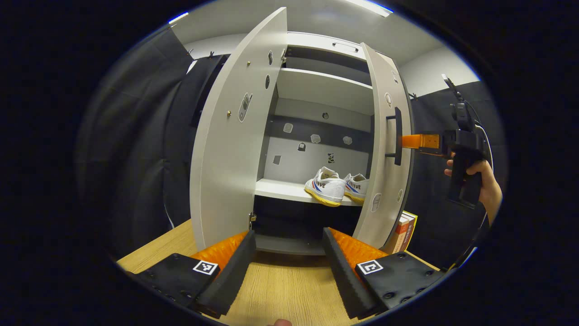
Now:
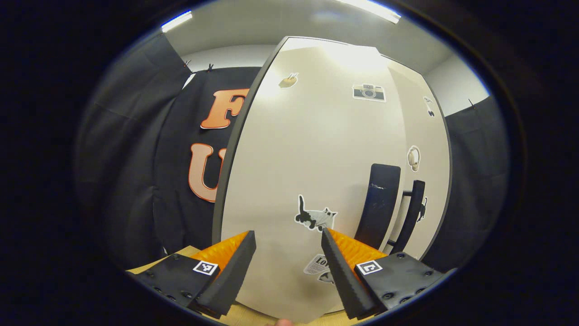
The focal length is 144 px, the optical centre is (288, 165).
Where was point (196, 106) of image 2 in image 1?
[199, 89]
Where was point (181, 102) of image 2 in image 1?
[186, 85]
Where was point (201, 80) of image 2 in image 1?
[204, 65]
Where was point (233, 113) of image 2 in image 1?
hidden
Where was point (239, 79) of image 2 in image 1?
hidden
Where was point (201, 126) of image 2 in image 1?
hidden
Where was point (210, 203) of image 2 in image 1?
hidden
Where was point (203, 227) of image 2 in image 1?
hidden
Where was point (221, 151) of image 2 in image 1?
hidden
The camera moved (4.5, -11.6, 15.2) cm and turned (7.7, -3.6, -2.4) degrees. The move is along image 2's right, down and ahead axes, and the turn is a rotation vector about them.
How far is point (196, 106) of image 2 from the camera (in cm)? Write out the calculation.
Match in image 1: (199, 89)
Lens distortion: too large to triangulate
Depth ≈ 74.7 cm
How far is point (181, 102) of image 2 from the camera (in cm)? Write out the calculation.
Match in image 1: (186, 85)
Lens distortion: too large to triangulate
Depth ≈ 72.2 cm
